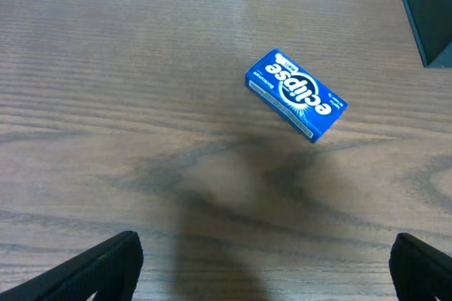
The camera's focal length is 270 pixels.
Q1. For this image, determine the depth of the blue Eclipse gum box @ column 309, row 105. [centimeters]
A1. It's 21 cm away.

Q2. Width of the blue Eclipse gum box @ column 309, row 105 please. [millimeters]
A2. It's about 39 mm across.

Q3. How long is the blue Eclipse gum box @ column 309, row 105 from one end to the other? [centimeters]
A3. Best guess, 8 cm.

